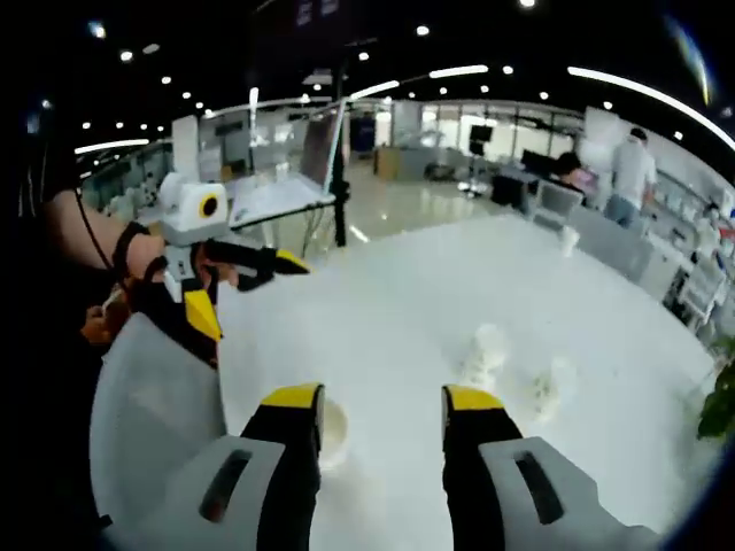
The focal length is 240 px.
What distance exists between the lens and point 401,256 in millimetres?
637

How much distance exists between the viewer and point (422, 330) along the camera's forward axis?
41.3cm

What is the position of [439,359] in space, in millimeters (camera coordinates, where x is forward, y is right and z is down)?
(357, 91, 124)

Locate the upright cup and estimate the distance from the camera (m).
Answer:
(333, 431), 0.171 m

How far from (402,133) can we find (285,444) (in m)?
5.921

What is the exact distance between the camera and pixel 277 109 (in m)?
4.311

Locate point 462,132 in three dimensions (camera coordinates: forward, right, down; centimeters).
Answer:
(464.1, 187.9, -338.0)

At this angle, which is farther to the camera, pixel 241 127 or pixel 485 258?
pixel 241 127

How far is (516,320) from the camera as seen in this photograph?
426 millimetres

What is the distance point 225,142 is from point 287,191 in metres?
5.747

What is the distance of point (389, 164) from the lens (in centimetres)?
481.2

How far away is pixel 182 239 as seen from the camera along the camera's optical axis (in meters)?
0.193

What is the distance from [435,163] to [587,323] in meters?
5.136

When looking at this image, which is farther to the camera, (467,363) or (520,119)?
(520,119)

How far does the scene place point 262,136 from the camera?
449.0 cm

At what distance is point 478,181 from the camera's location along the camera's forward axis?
4596 millimetres

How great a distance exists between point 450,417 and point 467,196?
16.695 ft

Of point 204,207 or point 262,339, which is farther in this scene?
point 262,339
